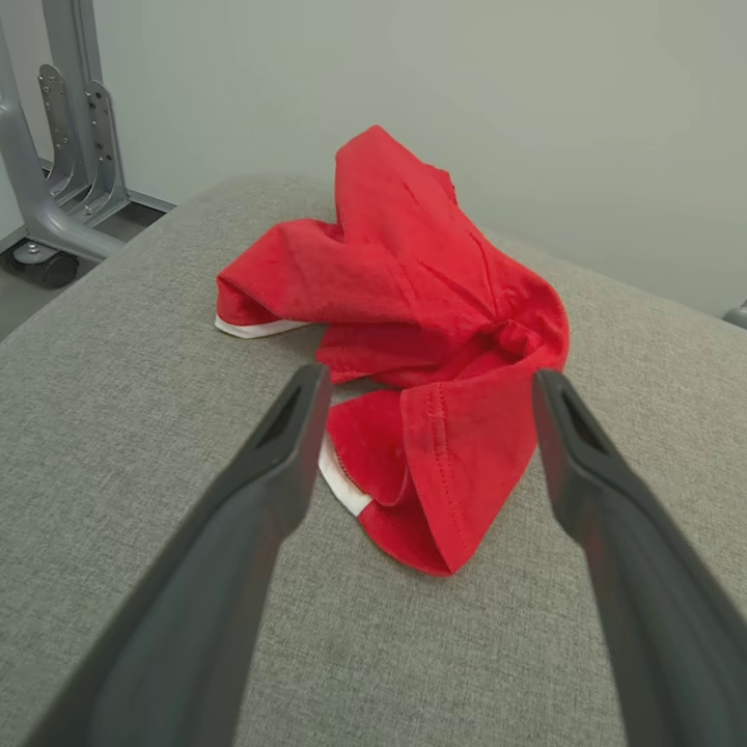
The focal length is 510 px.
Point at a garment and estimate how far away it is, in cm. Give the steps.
Location: (415, 342)
Edge pixels: (285, 222), (521, 478)
Size in the image = √((521 − 285)² + (478 − 222)²) = 348 px
Real size ≈ 15.9 cm
Distance = focal length × real size ÷ size in the image = 510 × 15.9 ÷ 348 = 23.3 cm
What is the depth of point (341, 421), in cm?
22.3
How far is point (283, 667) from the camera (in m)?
0.173
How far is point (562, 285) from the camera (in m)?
0.386
